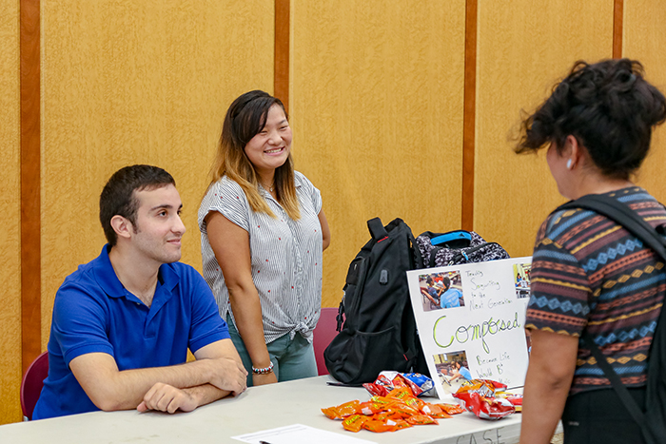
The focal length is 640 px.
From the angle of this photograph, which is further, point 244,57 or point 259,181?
point 244,57

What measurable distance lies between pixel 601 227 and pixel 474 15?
3615mm

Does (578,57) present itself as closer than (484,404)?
No

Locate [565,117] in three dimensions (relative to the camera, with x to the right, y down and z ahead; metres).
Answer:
(0.40, -0.18, 1.09)

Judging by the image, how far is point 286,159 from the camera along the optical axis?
2379 millimetres

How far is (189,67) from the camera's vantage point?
3338mm

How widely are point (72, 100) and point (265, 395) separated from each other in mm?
1898

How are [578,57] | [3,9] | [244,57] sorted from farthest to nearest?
1. [578,57]
2. [244,57]
3. [3,9]

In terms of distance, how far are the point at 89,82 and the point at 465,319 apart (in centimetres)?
216

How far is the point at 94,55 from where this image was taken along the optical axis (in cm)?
306

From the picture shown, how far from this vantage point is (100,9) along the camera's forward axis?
306 centimetres

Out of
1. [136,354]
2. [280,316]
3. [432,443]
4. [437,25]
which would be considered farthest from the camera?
[437,25]

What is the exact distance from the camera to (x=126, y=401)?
1638 mm

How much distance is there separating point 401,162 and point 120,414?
281 centimetres

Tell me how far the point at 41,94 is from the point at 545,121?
99.3 inches

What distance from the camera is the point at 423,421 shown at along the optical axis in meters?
1.61

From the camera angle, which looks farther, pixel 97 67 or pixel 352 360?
pixel 97 67

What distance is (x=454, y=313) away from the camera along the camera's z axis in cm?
190

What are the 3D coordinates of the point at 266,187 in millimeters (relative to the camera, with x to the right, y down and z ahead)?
(-240, -124, 2328)

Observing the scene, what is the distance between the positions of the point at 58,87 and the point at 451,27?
99.4 inches

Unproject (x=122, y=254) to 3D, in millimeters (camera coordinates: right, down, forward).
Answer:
(-630, 97, 1918)

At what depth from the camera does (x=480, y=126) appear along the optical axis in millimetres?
4418

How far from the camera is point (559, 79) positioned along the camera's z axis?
1.17 m
